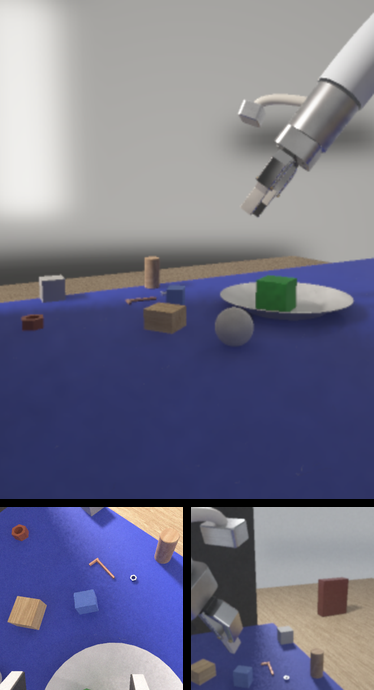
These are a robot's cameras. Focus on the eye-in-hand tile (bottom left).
Input: Tell me the sideways offset of the cylinder relative to the end effector. Round it.
Output: Right: 4 in.
Input: I need the approach-axis distance from the fingertips to the block @ x=85, y=601. Round it.
Output: Around 6 in.
Input: How far to go forward till I'm level with the cylinder? Round it.
Output: Around 7 in.
